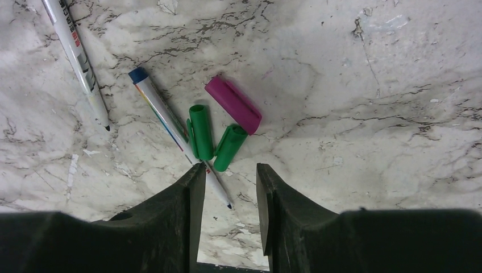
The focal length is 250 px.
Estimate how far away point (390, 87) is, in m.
0.132
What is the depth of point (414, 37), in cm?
11.6
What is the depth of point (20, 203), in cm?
31.9
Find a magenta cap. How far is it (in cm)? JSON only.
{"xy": [228, 96], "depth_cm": 14.8}
